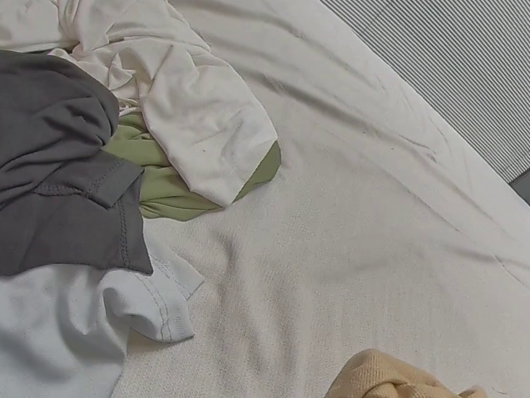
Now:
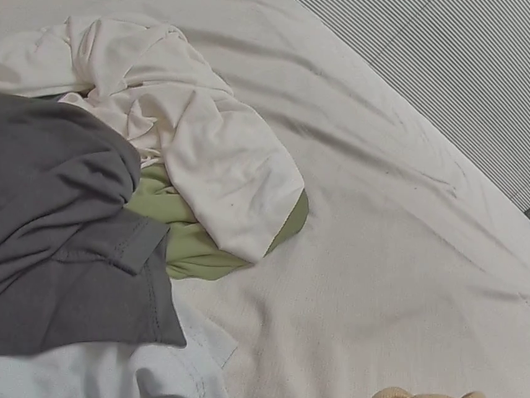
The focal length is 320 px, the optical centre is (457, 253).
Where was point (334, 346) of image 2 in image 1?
[299, 287]
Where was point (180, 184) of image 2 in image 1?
[155, 130]
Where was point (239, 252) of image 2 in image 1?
[209, 195]
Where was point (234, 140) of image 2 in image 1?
[209, 91]
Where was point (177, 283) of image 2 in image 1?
[149, 221]
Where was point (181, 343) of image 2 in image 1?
[148, 271]
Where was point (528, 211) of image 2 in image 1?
[513, 181]
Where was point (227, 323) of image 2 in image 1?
[195, 260]
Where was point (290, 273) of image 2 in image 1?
[259, 218]
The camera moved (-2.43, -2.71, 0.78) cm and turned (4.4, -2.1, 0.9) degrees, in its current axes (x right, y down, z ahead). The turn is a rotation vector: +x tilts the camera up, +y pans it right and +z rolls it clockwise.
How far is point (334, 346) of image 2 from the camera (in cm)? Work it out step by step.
In image 1: (299, 287)
Lens distortion: too large to triangulate
Estimated depth ≈ 26.4 cm
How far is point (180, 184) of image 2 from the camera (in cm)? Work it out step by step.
In image 1: (155, 130)
Lens distortion: too large to triangulate
Estimated depth ≈ 19.7 cm
